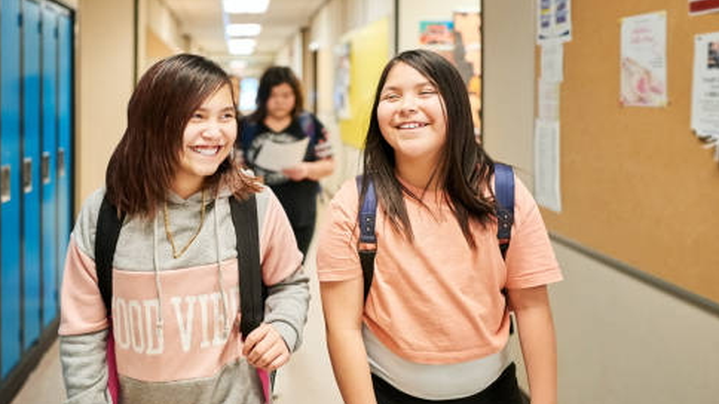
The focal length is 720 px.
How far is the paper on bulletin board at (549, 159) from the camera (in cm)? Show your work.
Edges: (547, 119), (548, 209)
True span ≈ 34.4 cm
Span in pixels = √((548 − 547)² + (209 − 119)²) = 90 px
Depth = focal length × true span / span in pixels = 720 × 34.4 / 90 = 275.2 cm
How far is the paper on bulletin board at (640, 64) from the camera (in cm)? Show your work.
Edges: (643, 13), (643, 107)
True span ≈ 27.2 cm
Span in pixels = 107 − 13 = 94 px
Depth = focal length × true span / span in pixels = 720 × 27.2 / 94 = 208.3 cm
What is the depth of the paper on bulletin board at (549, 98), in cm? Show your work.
Edges: (549, 82), (548, 120)
True span ≈ 14.5 cm
Span in pixels = √((549 − 548)² + (120 − 82)²) = 38 px
Depth = focal length × true span / span in pixels = 720 × 14.5 / 38 = 274.7 cm
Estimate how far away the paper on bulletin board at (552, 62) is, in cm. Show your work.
Edges: (551, 40), (550, 84)
True span ≈ 16.3 cm
Span in pixels = √((551 − 550)² + (84 − 40)²) = 44 px
Depth = focal length × true span / span in pixels = 720 × 16.3 / 44 = 266.7 cm
